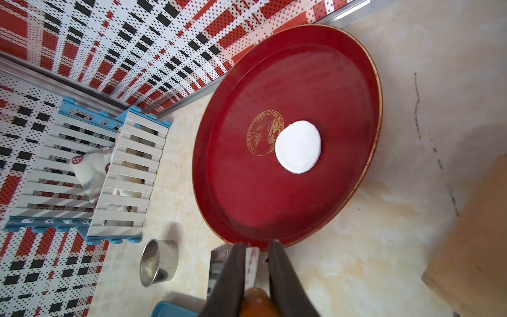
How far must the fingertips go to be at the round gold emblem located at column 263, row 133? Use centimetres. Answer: around 20.1 centimetres
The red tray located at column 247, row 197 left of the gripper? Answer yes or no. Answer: yes
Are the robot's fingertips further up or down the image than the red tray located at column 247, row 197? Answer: down
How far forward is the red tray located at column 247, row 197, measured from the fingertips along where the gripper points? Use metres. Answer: around 0.145 metres
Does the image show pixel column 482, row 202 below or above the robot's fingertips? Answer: above
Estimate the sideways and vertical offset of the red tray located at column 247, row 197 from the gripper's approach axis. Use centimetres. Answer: left by 1.3 centimetres, then down by 8.0 centimetres
